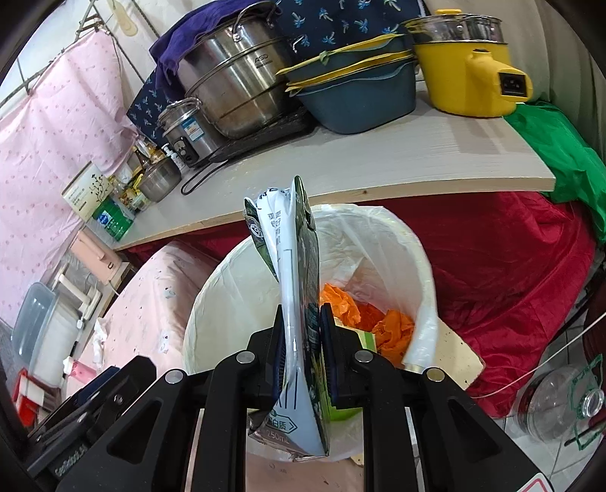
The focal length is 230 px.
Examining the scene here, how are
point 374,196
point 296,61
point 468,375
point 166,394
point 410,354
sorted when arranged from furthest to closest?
1. point 296,61
2. point 468,375
3. point 374,196
4. point 410,354
5. point 166,394

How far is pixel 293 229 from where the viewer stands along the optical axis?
0.087 metres

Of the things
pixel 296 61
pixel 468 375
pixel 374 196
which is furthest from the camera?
pixel 296 61

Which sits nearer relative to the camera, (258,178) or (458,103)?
(458,103)

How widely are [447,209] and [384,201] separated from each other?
167 mm

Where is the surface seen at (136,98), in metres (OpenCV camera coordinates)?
(-0.863, -0.799, 0.761)

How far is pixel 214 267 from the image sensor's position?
1.986 ft

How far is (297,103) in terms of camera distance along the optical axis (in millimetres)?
448

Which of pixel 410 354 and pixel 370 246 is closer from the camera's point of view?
pixel 410 354

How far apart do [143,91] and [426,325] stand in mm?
1337

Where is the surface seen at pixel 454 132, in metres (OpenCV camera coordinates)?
(0.193, -0.157, 0.227)

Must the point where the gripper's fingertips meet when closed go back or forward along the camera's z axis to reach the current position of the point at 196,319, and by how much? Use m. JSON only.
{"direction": "forward", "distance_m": 0.109}

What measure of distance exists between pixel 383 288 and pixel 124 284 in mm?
870

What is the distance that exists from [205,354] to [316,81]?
0.370 meters

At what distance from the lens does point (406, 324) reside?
0.237 metres

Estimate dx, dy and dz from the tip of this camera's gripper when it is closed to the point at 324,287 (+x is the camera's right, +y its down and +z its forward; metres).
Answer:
(0.029, 0.013, 0.217)

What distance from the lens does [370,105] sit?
0.928 ft

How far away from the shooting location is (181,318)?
11.68 inches

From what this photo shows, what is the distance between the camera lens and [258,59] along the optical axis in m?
0.345

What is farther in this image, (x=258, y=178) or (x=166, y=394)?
(x=258, y=178)

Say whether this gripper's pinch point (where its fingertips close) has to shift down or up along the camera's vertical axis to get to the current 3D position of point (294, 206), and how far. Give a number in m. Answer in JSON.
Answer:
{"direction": "up", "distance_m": 0.056}

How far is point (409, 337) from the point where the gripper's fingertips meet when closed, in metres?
0.155

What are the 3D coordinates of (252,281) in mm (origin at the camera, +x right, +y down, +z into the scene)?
(-68, 35, 301)

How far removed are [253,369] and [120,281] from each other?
0.889 metres

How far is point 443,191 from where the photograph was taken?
0.189m

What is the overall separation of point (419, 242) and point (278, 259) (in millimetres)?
131

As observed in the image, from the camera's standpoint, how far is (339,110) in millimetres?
300
